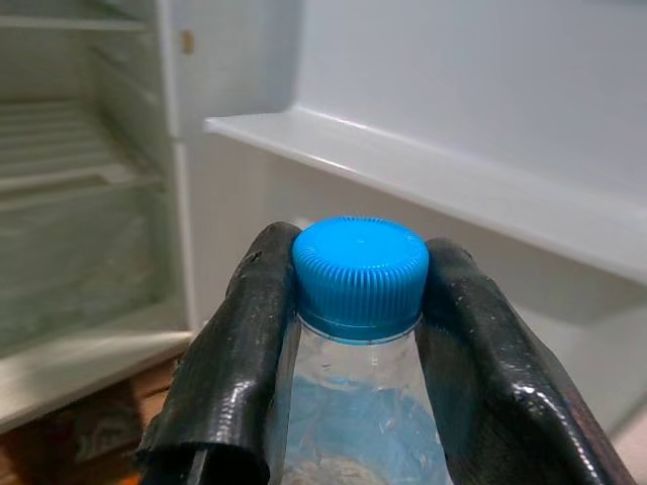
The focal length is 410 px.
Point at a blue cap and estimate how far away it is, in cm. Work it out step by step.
Position in the image: (360, 267)
Edge pixels: (297, 278), (425, 278)
Apparent span = 425 - 297 = 128 px
Real span ≈ 2.5 cm
Distance from the camera = focal length × real span / apparent span = 410 × 2.5 / 128 = 8.0 cm
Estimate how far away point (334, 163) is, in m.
0.246
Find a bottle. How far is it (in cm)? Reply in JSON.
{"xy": [351, 391], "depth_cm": 9.1}
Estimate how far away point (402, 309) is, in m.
0.079
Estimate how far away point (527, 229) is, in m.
0.206
